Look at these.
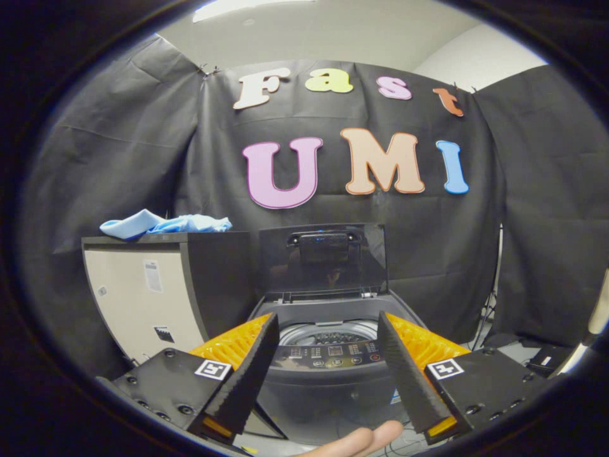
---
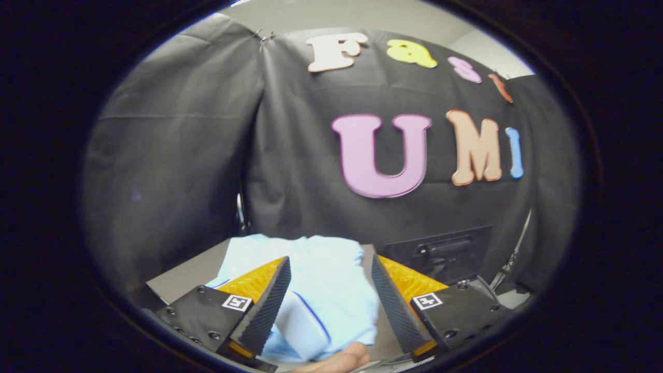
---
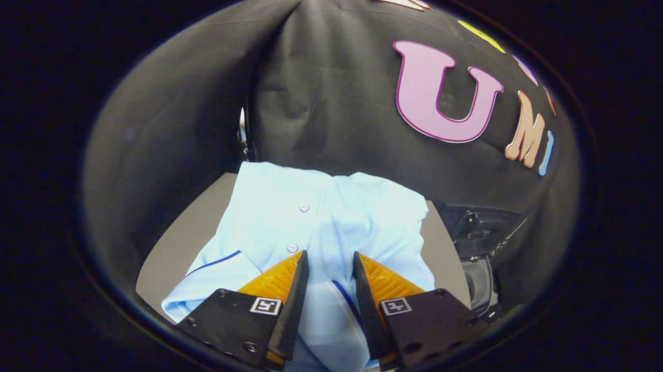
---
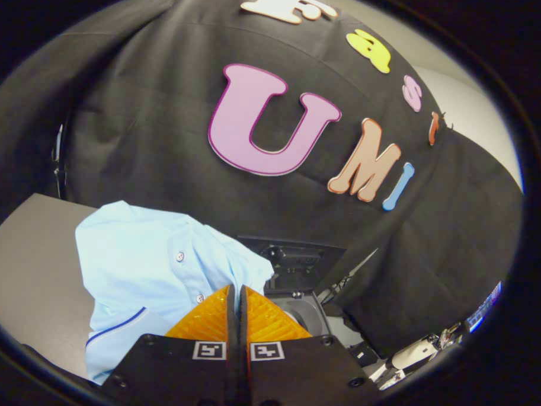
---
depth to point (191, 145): 0.429 m
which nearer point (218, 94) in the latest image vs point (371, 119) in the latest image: Point (218, 94) in the latest image
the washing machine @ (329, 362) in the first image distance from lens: 0.271 m
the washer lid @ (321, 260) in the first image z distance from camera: 0.552 m
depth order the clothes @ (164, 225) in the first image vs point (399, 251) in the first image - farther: Point (399, 251) in the first image
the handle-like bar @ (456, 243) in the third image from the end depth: 0.335 m
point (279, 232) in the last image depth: 0.685 m
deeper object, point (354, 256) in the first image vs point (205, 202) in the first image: Point (205, 202) in the first image
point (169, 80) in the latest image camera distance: 0.323 m
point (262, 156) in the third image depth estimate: 0.472 m
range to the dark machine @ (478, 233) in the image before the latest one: 0.305 m
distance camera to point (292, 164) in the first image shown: 0.764 m
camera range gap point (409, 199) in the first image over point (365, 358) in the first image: 0.476 m
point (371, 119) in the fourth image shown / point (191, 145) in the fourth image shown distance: 0.566 m
